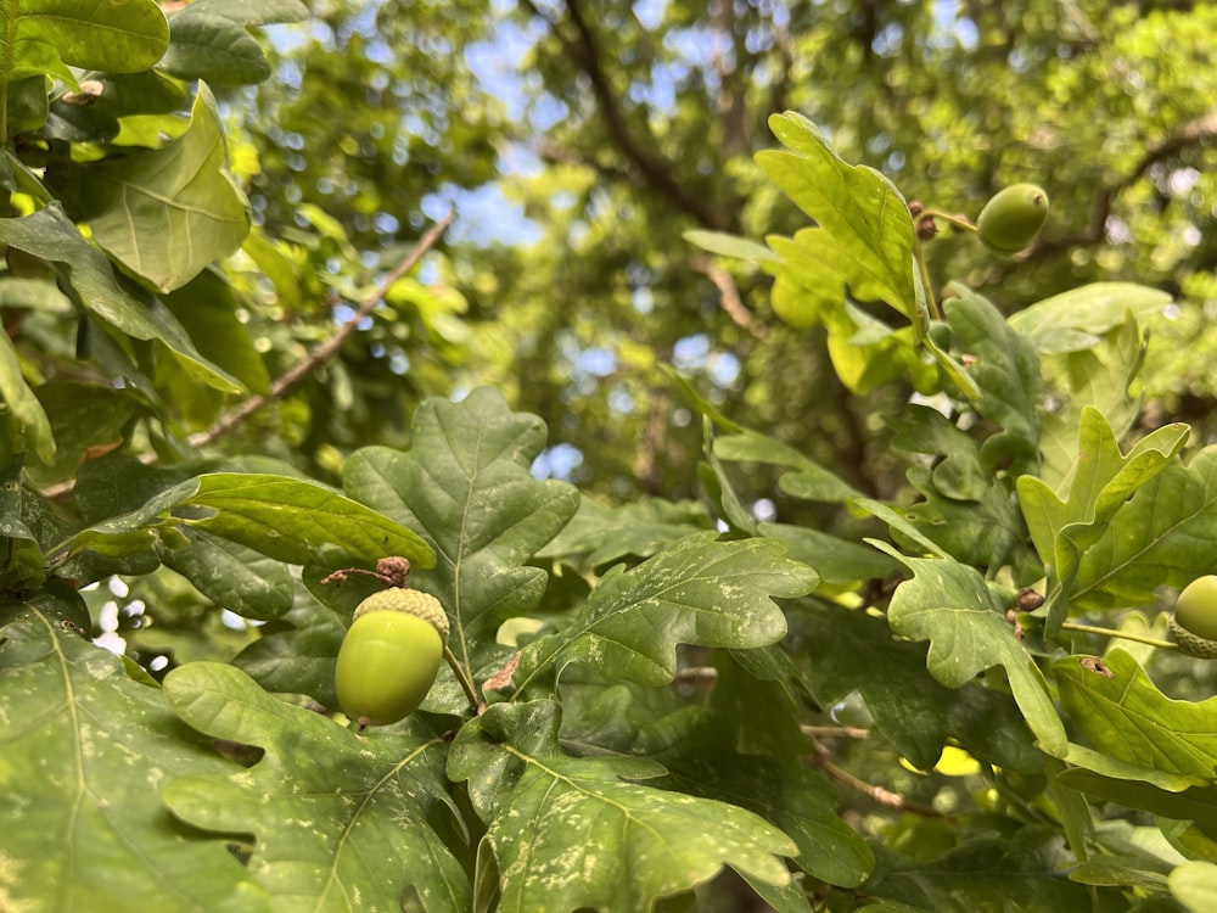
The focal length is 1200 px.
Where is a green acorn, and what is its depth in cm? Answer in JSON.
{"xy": [390, 655], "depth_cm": 20.6}
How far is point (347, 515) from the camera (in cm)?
22.8
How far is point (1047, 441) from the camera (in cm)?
30.2
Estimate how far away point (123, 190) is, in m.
0.27
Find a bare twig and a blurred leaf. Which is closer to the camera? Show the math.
Bare twig: pixel (302, 365), depth ≈ 44.3 cm
Blurred leaf: pixel (674, 610), depth ≈ 22.4 cm
Depths: 22.4 < 44.3
Closer to the camera: blurred leaf
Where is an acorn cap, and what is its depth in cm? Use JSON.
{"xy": [408, 606], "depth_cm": 22.1}
